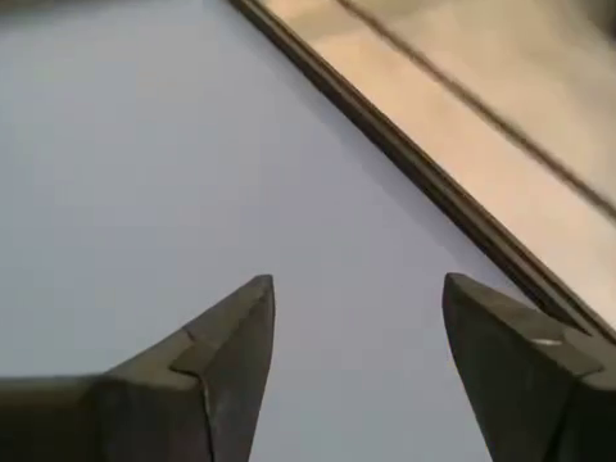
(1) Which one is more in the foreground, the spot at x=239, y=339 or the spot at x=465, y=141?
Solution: spot at x=239, y=339
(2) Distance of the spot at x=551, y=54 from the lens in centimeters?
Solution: 200.3
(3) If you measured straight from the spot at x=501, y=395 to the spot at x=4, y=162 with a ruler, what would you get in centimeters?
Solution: 40.1
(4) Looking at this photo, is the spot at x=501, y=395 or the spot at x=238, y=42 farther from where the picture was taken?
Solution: spot at x=238, y=42
